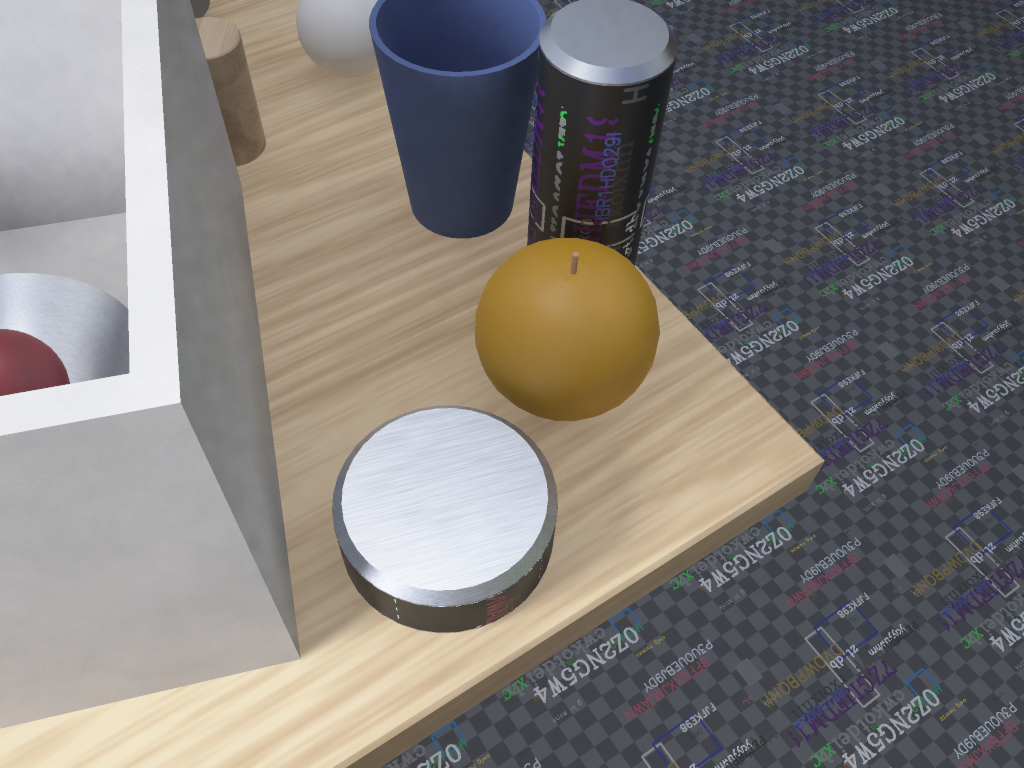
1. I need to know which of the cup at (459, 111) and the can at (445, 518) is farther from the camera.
The cup
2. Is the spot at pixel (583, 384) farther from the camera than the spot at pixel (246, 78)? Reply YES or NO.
NO
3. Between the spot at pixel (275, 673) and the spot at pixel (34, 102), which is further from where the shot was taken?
The spot at pixel (34, 102)
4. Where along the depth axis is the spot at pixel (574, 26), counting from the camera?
354 millimeters
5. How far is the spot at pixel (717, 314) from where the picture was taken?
1431 millimeters
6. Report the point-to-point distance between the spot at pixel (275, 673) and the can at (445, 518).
85 millimeters
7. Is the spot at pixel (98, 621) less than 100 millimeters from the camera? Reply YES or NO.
NO
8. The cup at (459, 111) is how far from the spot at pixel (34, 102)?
190 millimeters
